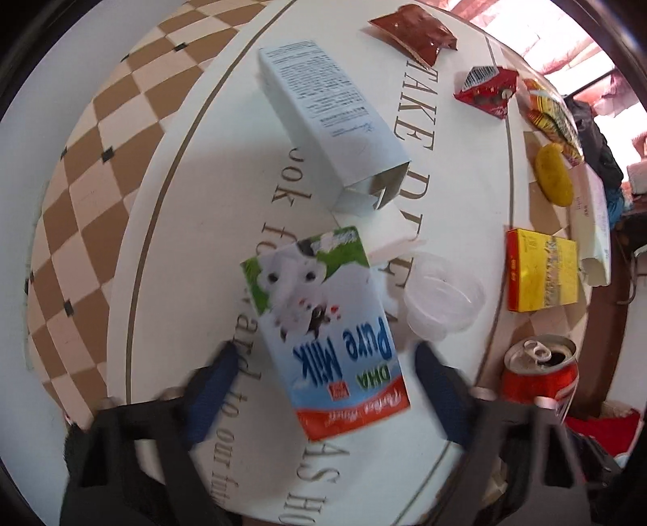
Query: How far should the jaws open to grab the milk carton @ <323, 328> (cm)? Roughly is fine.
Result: 5 cm
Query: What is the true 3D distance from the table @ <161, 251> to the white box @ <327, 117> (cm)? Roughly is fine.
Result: 11 cm
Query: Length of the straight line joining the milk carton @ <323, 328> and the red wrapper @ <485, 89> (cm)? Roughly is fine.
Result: 21 cm
